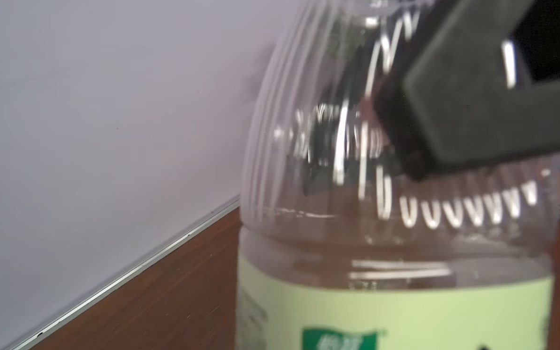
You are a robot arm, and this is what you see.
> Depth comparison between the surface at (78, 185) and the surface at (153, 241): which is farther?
surface at (153, 241)
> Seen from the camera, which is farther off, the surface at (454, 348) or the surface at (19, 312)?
surface at (19, 312)
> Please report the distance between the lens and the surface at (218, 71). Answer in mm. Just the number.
541
